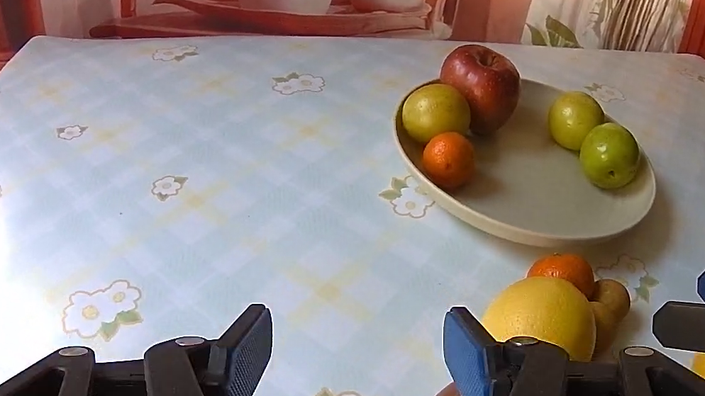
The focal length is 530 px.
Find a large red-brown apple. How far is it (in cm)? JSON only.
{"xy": [477, 71], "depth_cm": 36.9}
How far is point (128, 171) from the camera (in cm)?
34.2
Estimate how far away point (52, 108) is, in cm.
39.5
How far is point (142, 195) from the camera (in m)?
0.324
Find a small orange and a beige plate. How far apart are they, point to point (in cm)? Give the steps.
Small orange: pixel (450, 155), depth ≈ 33.0 cm
Beige plate: pixel (528, 193), depth ≈ 35.1 cm
Difference across the image ≈ 6.4 cm
Depth difference = 35.1 - 33.0 = 2.1 cm
Straight-line distance = sqrt(difference across the image^2 + depth difference^2) = sqrt(6.4^2 + 2.1^2) = 6.7 cm
